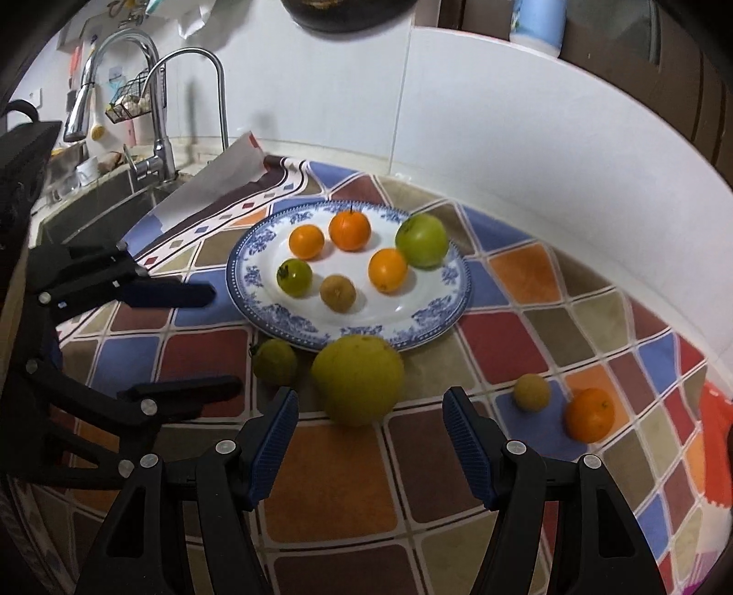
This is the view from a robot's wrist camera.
- farther object (the green apple near (422, 240) | the small green fruit near (275, 360)): The green apple.
- nearer to lens (the small brown fruit near (532, 392) / the checkered mat near (330, 481)): The checkered mat.
- viewer distance to the blue-and-white plate near (435, 316): 207 mm.
- the large yellow-green pear near (358, 379) z distance from camera: 132 mm.
- the blue-and-white plate near (435, 316)–the green apple near (422, 240) distance: 71 mm.
